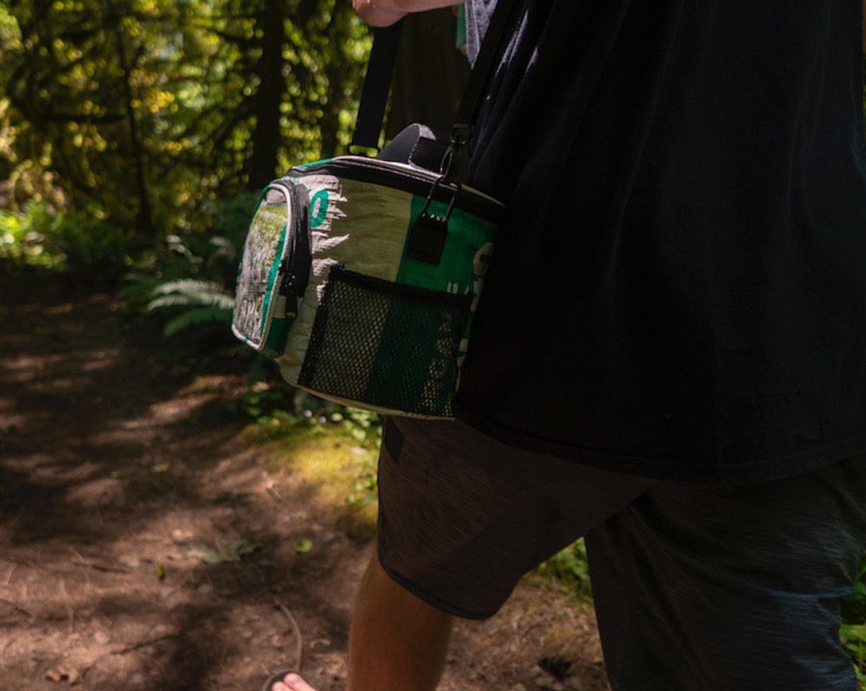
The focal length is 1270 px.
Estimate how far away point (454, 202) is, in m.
1.136
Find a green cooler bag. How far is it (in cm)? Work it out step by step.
Pixel: (367, 280)
Edge pixels: (333, 158), (400, 413)
Apparent size = sqrt((400 - 333)^2 + (413 - 158)^2) = 264 px
Actual size: about 23.8 cm
Depth = focal length * actual size / apparent size = 1270 * 23.8 / 264 = 114.5 cm
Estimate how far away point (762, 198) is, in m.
1.113
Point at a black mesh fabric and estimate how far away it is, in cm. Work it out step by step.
Pixel: (386, 344)
Edge pixels: (313, 330), (456, 357)
Apparent size = sqrt((456 - 313)^2 + (357 - 330)^2) = 146 px
Actual size: about 13.1 cm
Depth = focal length * actual size / apparent size = 1270 * 13.1 / 146 = 114.0 cm
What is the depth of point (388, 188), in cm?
113.1
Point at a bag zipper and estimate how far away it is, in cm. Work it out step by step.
Pixel: (405, 182)
Edge pixels: (291, 168), (504, 207)
Apparent size = sqrt((504 - 291)^2 + (207 - 168)^2) = 217 px
Actual size: about 19.4 cm
Depth = focal length * actual size / apparent size = 1270 * 19.4 / 217 = 113.5 cm
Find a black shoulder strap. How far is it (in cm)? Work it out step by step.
Pixel: (376, 86)
Edge pixels: (362, 145), (392, 24)
Apparent size = sqrt((392 - 362)^2 + (145 - 24)^2) = 125 px
Actual size: about 12.9 cm
Depth = focal length * actual size / apparent size = 1270 * 12.9 / 125 = 131.1 cm
